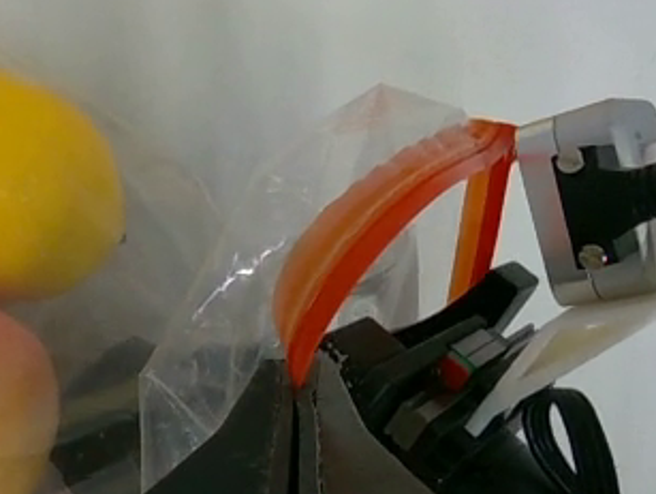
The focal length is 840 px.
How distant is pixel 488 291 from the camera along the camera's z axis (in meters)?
0.23

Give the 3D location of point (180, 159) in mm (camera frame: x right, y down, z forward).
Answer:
(-55, -32, 307)

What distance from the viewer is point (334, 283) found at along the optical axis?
0.439 feet

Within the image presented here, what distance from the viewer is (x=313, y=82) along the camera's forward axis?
1.141 feet

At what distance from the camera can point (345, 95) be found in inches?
14.12

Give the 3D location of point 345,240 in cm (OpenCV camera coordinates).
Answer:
(0.3, -0.1, 13.8)

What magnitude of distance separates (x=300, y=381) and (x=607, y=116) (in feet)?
0.27

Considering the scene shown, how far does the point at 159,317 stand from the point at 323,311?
179 millimetres

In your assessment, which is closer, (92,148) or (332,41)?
(92,148)

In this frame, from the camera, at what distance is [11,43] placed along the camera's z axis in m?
0.27

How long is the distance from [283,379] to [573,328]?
2.85 inches

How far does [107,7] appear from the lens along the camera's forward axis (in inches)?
11.40

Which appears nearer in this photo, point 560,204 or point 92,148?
point 560,204

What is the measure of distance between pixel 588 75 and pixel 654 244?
337 millimetres

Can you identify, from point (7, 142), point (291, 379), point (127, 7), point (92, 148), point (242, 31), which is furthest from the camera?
point (242, 31)

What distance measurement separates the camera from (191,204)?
0.31 m

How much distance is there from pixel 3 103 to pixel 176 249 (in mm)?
99

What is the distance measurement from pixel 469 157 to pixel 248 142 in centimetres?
17.9

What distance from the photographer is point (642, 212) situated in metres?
0.16

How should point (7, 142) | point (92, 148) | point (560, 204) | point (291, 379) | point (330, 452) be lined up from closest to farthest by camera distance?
point (330, 452)
point (291, 379)
point (560, 204)
point (7, 142)
point (92, 148)

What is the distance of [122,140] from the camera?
11.52 inches

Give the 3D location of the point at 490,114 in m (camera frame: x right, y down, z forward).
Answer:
(0.080, -0.065, 0.420)

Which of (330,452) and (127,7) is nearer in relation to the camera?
(330,452)
